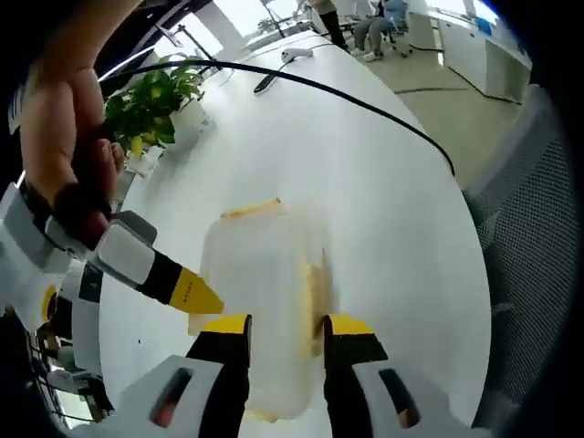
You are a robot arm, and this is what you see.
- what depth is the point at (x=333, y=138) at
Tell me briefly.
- 26.5 cm, roughly.
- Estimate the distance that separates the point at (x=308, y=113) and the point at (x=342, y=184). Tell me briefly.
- Roughly 18.7 cm in a straight line.
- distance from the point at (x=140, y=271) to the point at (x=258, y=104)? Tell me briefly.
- Approximately 48.9 cm.
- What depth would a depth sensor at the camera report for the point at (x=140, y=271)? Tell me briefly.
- 7.6 cm, roughly.
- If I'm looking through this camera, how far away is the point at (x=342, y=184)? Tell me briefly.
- Estimated at 22.6 cm.
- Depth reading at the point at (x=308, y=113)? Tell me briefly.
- I'd estimate 31.8 cm.
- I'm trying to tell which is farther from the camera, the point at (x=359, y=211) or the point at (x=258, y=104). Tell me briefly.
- I think the point at (x=258, y=104).
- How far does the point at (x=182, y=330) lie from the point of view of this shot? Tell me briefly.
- I'd say 24.3 cm.
